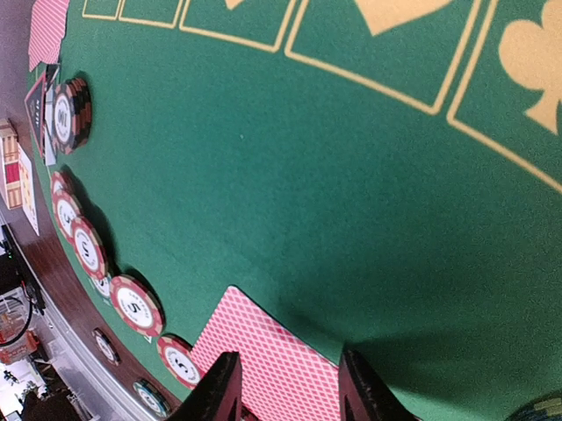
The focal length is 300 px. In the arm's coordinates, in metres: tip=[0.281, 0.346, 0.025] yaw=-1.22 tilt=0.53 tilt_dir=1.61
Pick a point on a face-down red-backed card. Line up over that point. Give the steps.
Face-down red-backed card: pixel (255, 352)
Where the gripper would land: (302, 352)
Offset right in the image: about -0.020 m
Offset up in the image: about -0.009 m
Image right, in the arm's axes = (cos(yaw), sin(yaw)) = (cos(-1.22), sin(-1.22)) = (0.344, -0.939)
Image up, in the arm's axes = (-sin(yaw), cos(yaw)) = (0.939, 0.344)
Move = offset right * image right + offset up * image up = -0.020 * (0.344, -0.939) + (-0.009) * (0.939, 0.344) = (-0.015, 0.016) m
Goal = tip + move = (0.281, 0.346) + (-0.015, 0.016) = (0.266, 0.362) m
Length of the move = sqrt((-0.015)^2 + 0.016^2) = 0.022 m
Lined up before moving (within 0.02 m)? 0.022 >= 0.02, so no
